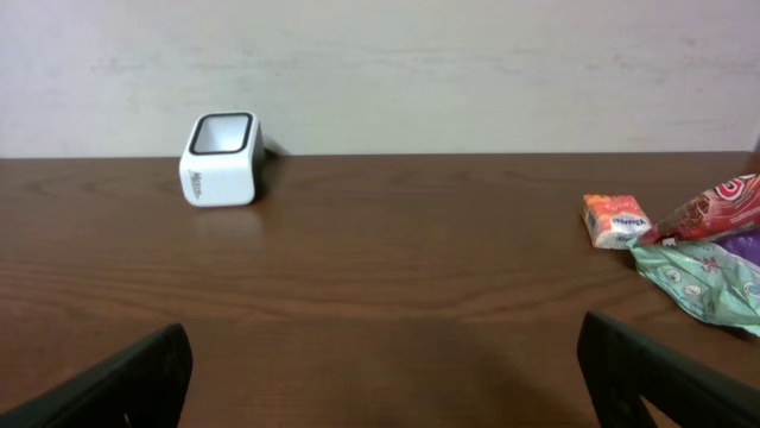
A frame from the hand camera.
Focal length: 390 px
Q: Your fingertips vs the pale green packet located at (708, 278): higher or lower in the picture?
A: lower
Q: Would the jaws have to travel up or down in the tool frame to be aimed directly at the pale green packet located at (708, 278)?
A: down
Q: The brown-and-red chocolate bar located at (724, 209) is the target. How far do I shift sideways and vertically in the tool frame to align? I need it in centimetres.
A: right by 28.8 and down by 5.8
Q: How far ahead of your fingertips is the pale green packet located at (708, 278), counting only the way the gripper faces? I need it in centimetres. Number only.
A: 19.1
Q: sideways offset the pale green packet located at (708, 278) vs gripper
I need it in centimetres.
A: right by 26.9
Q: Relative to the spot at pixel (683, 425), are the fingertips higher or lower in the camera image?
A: higher
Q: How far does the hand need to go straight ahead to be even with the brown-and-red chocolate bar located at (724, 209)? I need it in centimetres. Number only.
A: 21.9
